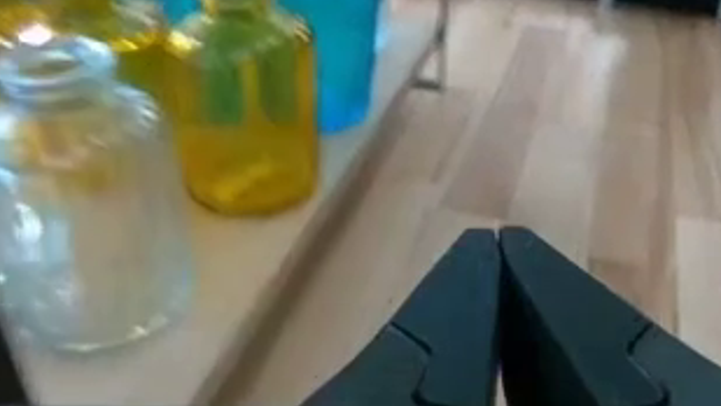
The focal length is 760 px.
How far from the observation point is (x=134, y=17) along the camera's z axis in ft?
1.053

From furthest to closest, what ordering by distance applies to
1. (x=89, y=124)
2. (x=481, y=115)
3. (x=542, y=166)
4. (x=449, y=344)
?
(x=481, y=115) → (x=542, y=166) → (x=89, y=124) → (x=449, y=344)

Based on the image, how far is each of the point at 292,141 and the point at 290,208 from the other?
3.1cm

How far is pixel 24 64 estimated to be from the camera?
23.4 centimetres

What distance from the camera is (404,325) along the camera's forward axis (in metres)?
0.075

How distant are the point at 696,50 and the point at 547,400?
58.1 cm

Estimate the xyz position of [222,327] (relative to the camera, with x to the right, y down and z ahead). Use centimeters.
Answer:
(-4.8, 4.4, 27.9)

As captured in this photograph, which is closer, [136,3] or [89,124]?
[89,124]

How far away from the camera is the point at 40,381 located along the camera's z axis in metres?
0.258

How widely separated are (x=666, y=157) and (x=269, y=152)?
25.8cm

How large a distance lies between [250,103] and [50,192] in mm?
92

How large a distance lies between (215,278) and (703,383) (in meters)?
0.253

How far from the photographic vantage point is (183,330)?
0.278 meters

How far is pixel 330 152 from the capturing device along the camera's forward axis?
0.378 meters

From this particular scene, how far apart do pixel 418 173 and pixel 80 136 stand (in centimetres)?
23.4

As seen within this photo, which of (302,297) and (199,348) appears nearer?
(199,348)

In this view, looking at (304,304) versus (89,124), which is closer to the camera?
(89,124)

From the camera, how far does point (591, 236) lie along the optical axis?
0.387 meters

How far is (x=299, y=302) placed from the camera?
1.157 feet

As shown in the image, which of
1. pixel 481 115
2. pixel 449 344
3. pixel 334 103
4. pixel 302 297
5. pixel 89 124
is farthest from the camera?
pixel 481 115

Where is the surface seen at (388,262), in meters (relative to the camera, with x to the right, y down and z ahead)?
(0.015, 0.028, 0.374)

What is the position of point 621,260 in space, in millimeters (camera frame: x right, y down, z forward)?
(130, 28, 370)

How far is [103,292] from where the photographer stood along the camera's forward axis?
0.264 metres
